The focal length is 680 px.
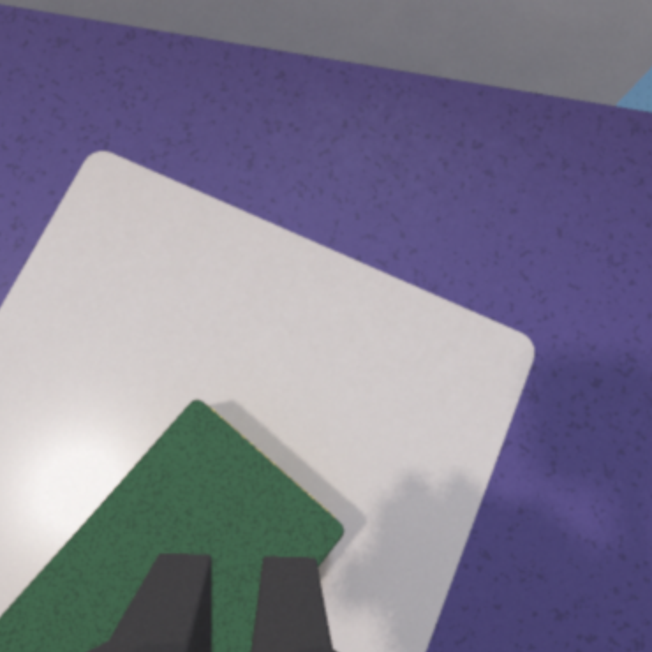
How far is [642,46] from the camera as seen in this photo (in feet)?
1.782

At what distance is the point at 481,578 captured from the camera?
0.272 metres

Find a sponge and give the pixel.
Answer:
[152,515]

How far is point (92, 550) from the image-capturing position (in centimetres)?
23.3

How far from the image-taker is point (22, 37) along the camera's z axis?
303 millimetres

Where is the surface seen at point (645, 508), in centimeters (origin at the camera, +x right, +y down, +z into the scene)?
(12.8, 7.3, 28.1)

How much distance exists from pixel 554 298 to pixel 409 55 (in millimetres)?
380

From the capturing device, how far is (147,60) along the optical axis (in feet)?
1.000

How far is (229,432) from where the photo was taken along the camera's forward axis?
0.799 ft

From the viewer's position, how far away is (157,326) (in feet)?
0.922

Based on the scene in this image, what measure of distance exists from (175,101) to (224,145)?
0.102 feet

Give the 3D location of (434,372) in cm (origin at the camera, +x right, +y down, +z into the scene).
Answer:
(4.5, 1.9, 28.5)

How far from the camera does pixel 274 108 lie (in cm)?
30.4
